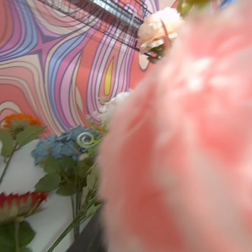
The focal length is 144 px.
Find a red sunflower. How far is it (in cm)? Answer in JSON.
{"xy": [16, 203], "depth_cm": 25.7}
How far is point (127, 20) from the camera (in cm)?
48.3
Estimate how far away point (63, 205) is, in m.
0.344
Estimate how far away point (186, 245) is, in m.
0.070
